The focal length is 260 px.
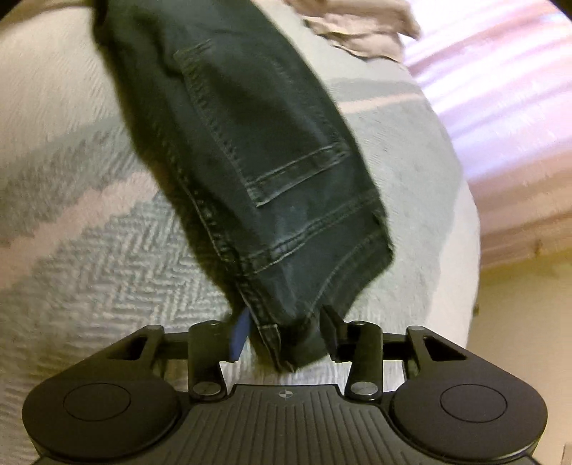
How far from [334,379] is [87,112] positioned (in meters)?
0.313

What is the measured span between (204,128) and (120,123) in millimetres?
66

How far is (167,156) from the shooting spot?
167 millimetres

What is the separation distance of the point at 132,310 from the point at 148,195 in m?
0.076

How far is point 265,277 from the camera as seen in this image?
0.178m

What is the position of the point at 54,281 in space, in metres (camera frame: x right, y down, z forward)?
(-0.133, 0.021, 0.112)

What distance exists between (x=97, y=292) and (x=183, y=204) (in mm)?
86

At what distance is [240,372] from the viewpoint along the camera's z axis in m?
0.175

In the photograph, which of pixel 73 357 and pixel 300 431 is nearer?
pixel 300 431

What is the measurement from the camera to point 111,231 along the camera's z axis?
14.1cm

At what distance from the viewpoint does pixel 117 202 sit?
0.147 meters

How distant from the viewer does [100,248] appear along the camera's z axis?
0.135m

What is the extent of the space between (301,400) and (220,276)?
0.463ft

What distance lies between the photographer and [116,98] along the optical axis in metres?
0.153

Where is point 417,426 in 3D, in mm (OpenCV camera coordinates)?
(28, 37, 40)

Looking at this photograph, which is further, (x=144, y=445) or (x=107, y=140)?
(x=107, y=140)

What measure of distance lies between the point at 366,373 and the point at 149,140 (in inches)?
7.73

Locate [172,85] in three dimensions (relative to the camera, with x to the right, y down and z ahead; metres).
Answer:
(-0.081, -0.120, 0.160)

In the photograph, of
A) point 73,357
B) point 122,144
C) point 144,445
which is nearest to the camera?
point 144,445

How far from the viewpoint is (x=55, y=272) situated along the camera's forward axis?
113mm

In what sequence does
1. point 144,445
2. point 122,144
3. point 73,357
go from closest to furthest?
point 144,445
point 73,357
point 122,144

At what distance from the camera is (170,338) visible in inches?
3.33
